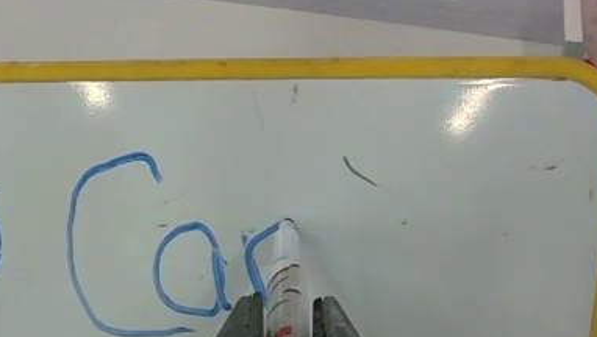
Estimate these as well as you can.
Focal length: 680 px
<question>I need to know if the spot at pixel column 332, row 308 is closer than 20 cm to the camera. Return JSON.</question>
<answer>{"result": true}</answer>
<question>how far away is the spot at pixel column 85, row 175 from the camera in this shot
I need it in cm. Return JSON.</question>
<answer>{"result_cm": 21.2}</answer>
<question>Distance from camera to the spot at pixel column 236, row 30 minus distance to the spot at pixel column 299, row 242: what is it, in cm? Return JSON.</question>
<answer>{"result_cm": 37.8}</answer>
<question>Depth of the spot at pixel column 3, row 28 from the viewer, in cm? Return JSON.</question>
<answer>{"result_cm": 59.9}</answer>
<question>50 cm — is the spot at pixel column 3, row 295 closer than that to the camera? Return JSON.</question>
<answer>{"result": true}</answer>
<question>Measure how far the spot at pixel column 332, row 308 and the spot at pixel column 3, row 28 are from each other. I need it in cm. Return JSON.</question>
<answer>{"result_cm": 55.6}</answer>
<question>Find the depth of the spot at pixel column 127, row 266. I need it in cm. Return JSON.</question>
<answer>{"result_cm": 21.8}</answer>
